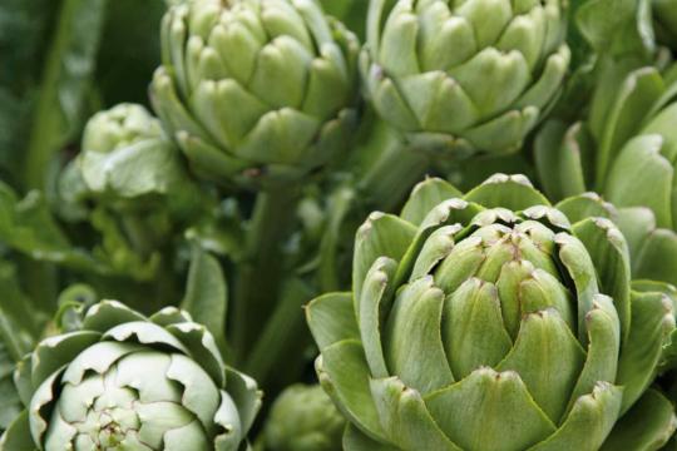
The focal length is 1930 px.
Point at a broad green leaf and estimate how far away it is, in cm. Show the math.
Position in the image: (207, 293)
Endpoints: (196, 244), (222, 351)
Apparent size = √((222 - 196)² + (351 - 244)²) = 110 px
Actual size ≈ 5.1 cm
Distance from the camera = focal length × actual size / apparent size = 1930 × 5.1 / 110 = 89.5 cm
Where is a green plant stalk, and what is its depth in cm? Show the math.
Position in the image: (261, 266)
Endpoints: (238, 360), (280, 187)
Apparent size = √((280 - 238)² + (360 - 187)²) = 178 px
Actual size ≈ 8.9 cm
Distance from the camera = focal length × actual size / apparent size = 1930 × 8.9 / 178 = 96.5 cm
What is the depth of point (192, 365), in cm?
80.9
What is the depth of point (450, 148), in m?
0.86
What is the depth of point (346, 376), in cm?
80.3
